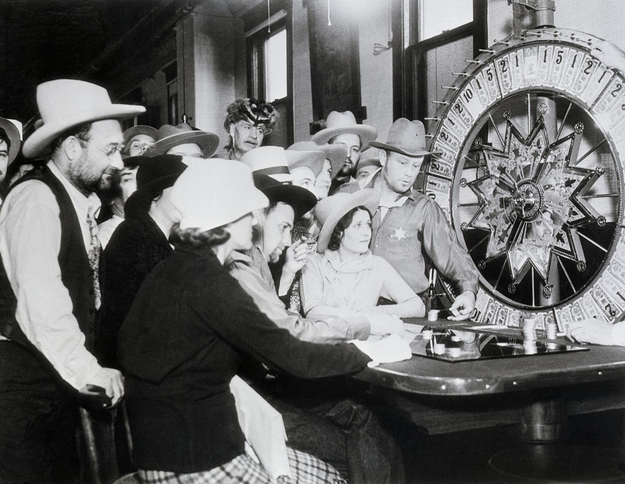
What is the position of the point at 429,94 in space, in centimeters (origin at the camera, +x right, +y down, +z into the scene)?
(88, -111, 483)

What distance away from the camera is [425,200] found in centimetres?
379

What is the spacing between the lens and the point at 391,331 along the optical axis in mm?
2781

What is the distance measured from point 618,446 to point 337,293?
1.47 m

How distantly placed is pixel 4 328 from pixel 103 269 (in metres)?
0.41

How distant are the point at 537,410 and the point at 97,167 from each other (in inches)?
72.2

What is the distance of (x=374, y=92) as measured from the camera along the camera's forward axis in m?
5.29

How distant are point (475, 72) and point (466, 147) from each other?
431 millimetres

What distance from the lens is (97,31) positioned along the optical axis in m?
5.42

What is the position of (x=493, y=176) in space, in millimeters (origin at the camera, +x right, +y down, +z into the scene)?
(1044, -377, 3705)

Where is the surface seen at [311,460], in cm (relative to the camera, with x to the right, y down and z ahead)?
(0, 71, 209)

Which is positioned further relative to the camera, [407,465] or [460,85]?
[460,85]

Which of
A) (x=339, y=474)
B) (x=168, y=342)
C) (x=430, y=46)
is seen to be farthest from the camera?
(x=430, y=46)

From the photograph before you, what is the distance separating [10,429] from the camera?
7.25 feet

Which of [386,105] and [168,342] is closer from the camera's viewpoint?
[168,342]

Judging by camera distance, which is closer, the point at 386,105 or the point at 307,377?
the point at 307,377

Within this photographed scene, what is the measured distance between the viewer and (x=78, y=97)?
2449 mm

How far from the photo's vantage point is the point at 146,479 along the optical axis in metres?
1.83

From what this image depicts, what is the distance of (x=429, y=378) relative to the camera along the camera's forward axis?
6.19 ft

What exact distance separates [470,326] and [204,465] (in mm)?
1626

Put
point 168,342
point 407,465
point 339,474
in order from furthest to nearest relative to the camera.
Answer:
point 407,465, point 339,474, point 168,342

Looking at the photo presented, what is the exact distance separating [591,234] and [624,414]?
2.82 ft

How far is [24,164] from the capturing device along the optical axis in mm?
3334
